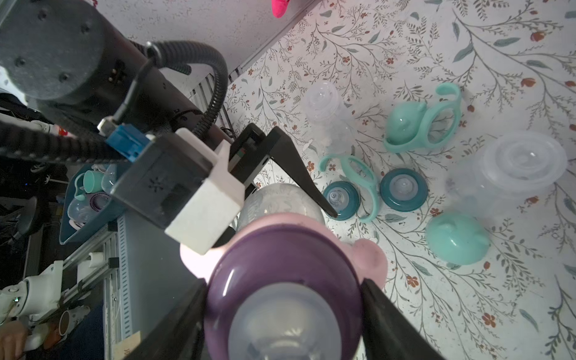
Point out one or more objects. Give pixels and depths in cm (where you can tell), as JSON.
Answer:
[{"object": "mint caps", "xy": [456, 234], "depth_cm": 27.0}, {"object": "purple collar", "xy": [279, 247]}]

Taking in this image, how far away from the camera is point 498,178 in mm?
201

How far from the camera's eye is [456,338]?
28.6 centimetres

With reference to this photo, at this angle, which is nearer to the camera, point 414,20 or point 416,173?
point 416,173

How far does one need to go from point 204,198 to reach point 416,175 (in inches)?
13.64

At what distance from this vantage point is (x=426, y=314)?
304mm

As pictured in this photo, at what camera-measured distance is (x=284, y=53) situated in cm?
53.8

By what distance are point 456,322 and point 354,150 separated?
0.280m

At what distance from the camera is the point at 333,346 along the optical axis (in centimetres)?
6.7

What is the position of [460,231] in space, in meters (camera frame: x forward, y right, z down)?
(0.268, 0.219, 0.060)

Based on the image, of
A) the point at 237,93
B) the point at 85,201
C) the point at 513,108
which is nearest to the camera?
the point at 513,108

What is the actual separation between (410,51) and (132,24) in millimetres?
627

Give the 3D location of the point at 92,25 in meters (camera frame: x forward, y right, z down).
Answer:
(0.101, -0.100, -0.073)

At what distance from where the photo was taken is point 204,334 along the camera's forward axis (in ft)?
0.216

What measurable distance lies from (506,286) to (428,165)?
17.4 cm

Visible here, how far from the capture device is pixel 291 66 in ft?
1.693

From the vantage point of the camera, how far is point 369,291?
78 millimetres
